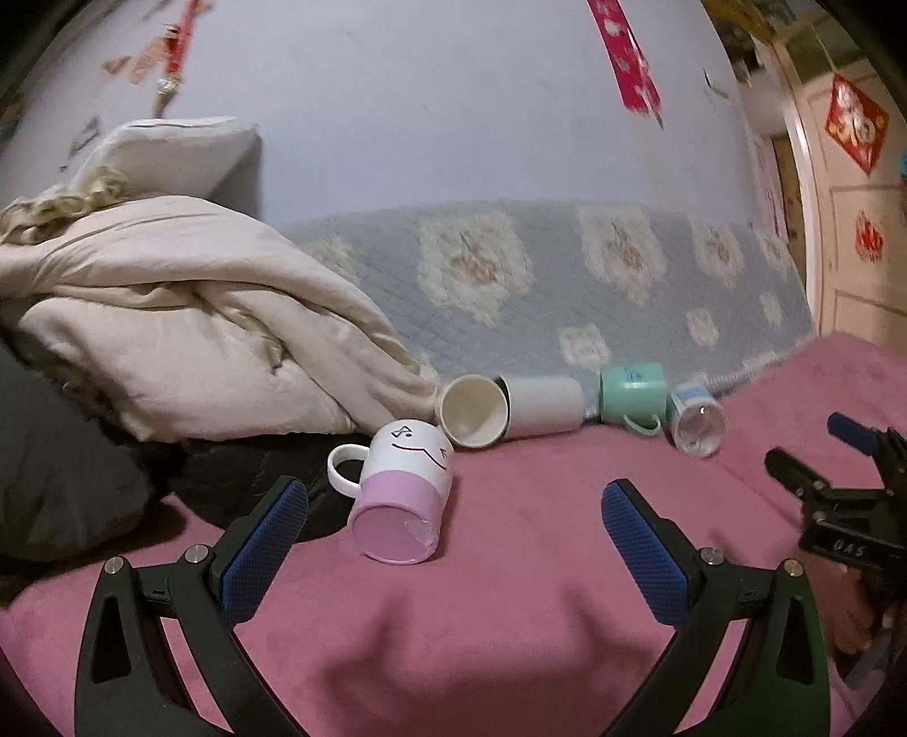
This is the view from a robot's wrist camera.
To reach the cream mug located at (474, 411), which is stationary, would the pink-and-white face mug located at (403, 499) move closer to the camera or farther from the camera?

Farther

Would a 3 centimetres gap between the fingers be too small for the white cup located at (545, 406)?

Yes

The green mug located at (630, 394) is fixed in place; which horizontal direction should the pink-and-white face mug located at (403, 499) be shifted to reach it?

Right

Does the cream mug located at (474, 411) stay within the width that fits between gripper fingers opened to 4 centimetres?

No

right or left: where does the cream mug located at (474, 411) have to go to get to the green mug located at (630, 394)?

Right

